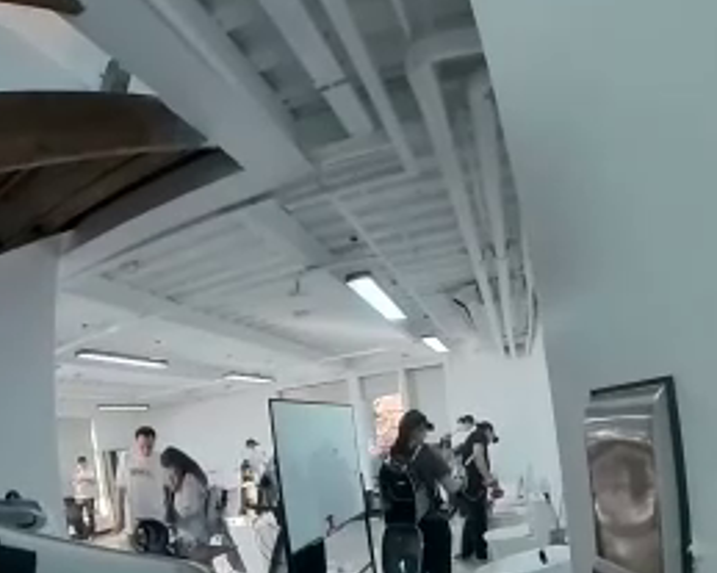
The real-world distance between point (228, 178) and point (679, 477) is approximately 203 cm.
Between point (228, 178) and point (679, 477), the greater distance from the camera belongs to point (228, 178).
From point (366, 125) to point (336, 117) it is 32 cm.
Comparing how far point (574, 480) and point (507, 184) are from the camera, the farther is point (507, 184).
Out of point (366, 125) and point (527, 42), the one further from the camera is point (366, 125).
